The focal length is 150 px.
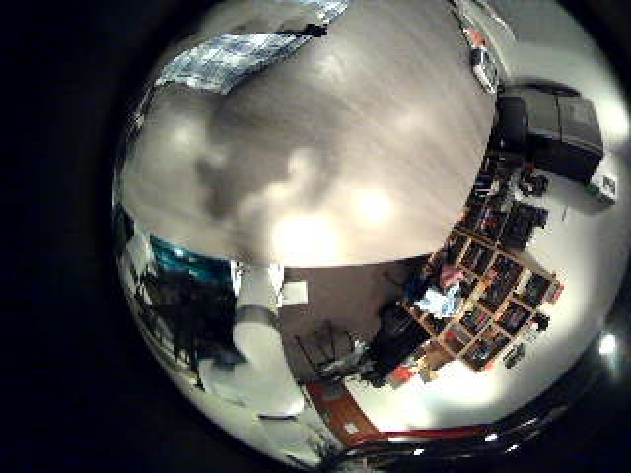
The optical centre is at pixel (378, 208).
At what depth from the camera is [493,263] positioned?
143.0 centimetres

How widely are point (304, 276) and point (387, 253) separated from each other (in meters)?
1.080

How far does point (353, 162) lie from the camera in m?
0.258

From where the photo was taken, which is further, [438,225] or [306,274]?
[306,274]

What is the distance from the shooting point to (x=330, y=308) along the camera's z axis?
1.366 m

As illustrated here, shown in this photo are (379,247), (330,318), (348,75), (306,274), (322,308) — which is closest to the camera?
(348,75)

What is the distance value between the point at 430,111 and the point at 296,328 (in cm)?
208.0

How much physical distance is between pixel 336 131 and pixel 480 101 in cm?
57.2

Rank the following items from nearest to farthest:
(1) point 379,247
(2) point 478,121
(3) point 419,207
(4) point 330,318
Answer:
(1) point 379,247 → (3) point 419,207 → (2) point 478,121 → (4) point 330,318

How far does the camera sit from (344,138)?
234 millimetres

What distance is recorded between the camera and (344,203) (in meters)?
0.273

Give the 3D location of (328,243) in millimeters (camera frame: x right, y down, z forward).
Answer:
(-99, 70, 280)

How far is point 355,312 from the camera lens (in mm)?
1600

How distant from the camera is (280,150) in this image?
189mm

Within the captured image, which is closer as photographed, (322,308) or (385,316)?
(322,308)

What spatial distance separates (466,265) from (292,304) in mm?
2077

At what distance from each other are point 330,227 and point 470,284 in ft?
6.928

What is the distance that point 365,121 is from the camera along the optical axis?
0.795 feet

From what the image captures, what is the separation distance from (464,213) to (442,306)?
4.388 ft

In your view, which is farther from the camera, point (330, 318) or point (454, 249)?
point (454, 249)

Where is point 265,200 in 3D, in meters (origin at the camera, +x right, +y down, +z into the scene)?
(-0.178, -0.013, 0.198)

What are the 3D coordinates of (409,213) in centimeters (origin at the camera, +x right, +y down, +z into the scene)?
(7.9, 1.4, 37.5)

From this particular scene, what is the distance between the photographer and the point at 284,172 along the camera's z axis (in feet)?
0.665
